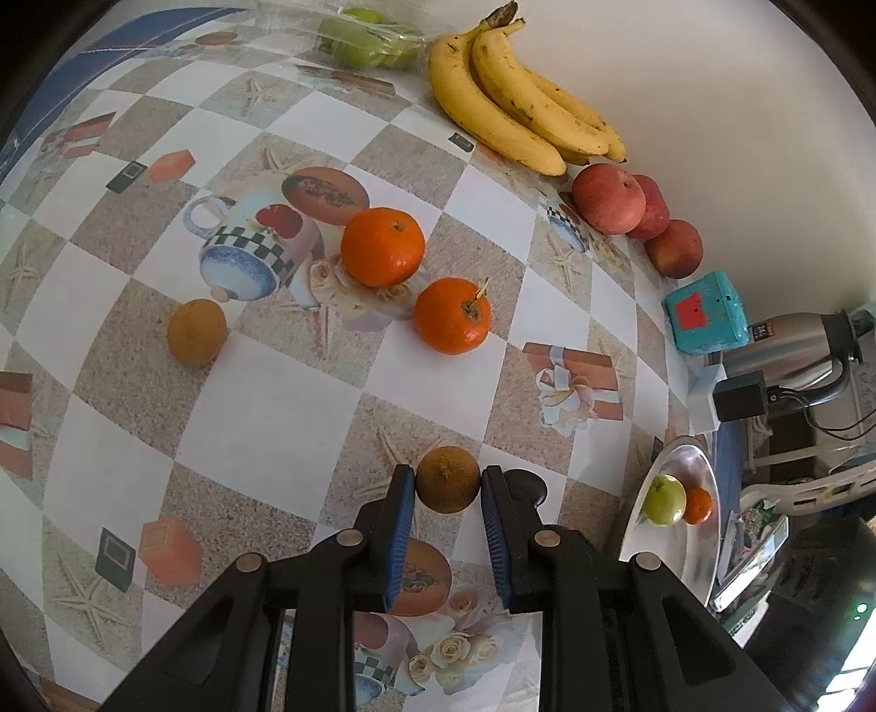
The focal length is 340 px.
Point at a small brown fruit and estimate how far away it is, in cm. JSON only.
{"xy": [449, 478], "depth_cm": 11.7}
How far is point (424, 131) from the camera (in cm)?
20.2
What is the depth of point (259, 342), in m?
0.130
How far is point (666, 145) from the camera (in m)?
0.265
